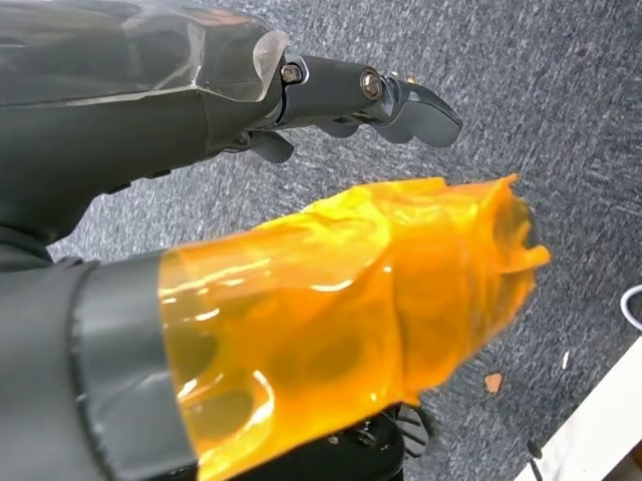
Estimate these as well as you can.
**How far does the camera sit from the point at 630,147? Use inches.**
20.5in

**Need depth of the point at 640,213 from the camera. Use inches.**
20.5in

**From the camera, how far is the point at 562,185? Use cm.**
56.1cm

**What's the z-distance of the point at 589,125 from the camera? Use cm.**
54.2cm

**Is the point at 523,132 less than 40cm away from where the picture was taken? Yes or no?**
No

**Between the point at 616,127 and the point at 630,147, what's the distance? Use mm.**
31mm

